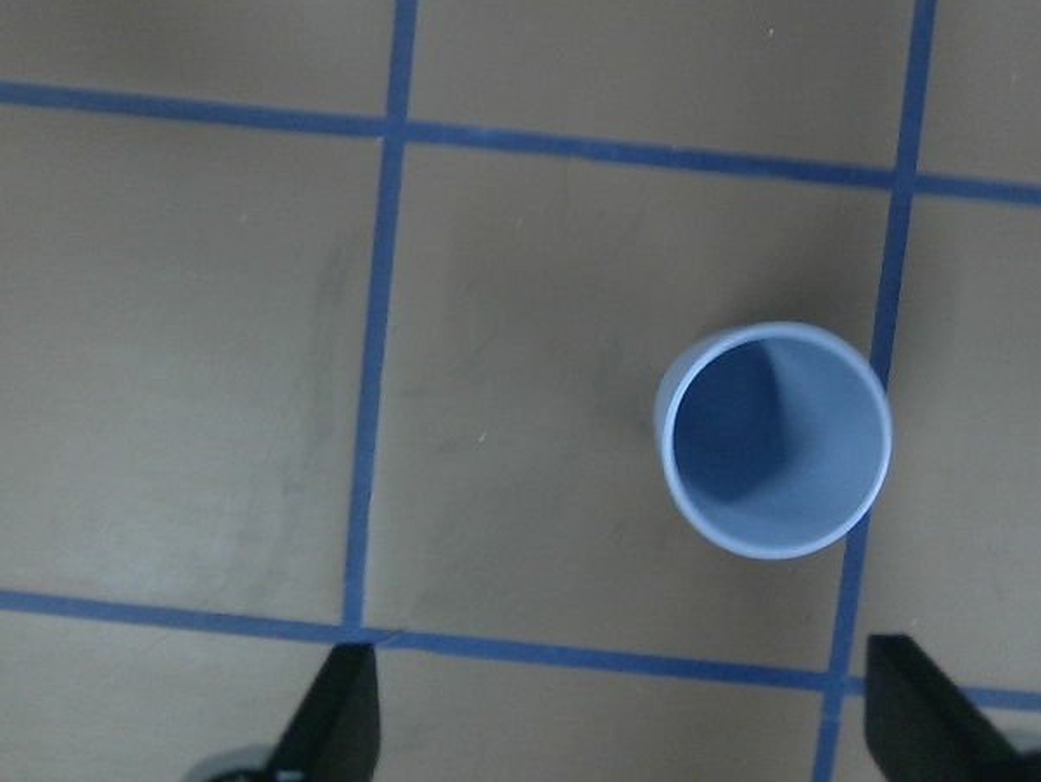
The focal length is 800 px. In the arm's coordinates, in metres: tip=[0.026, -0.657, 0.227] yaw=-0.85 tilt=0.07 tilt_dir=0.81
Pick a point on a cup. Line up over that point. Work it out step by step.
Cup: pixel (770, 410)
Spot straight below the gripper: (587, 478)
Error right in the picture ≈ 0.087 m
Error up in the picture ≈ 0.032 m
Picture right, in the arm's axes = (cos(yaw), sin(yaw)) = (cos(-0.85), sin(-0.85)) = (0.660, -0.751)
Picture up, in the arm's axes = (-sin(yaw), cos(yaw)) = (0.751, 0.660)
Move = error right · picture right + error up · picture up = 0.087 · (0.660, -0.751) + 0.032 · (0.751, 0.660) = (0.081, -0.044) m
New position = tip + move = (0.026, -0.657) + (0.081, -0.044) = (0.107, -0.701) m
Distance to move = √(0.081² + (-0.044)²) = 0.092 m
Already lined up (within 0.02 m)? 0.092 ≥ 0.02, so no
